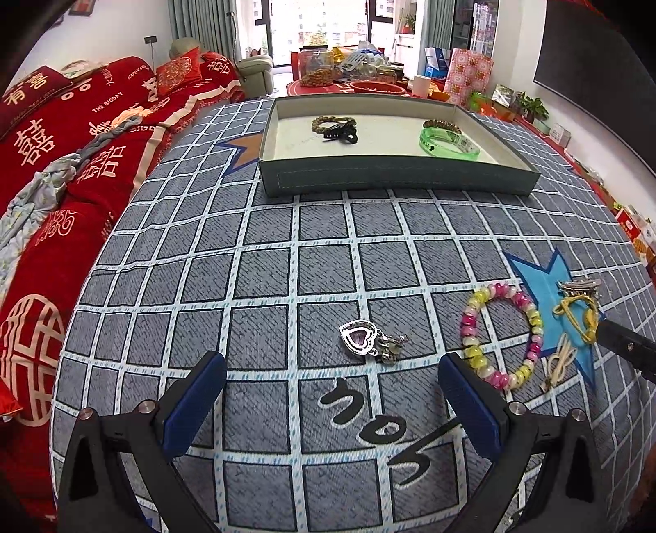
Range to the point at (385,424) in inches? Somewhere near 4.1 in.
i need the depth for the point at (234,367)
Answer in inches. About 4.8 in.
Distance between the point at (234,367) and the point at (385,424) please
Answer in inches. Estimated: 3.2 in.
Now determine: the point at (183,439) or the point at (389,163), which is farther from the camera? The farther one is the point at (389,163).
Range to the point at (174,227) in inches? Its depth is about 7.3 in.
Tell me the distance between the point at (183,439) and the point at (380,176). Answer in inches. Around 8.3 in.
Work out how far the point at (436,139) is from the camera's viewpoint. Answer in inches. I'd say 10.6 in.
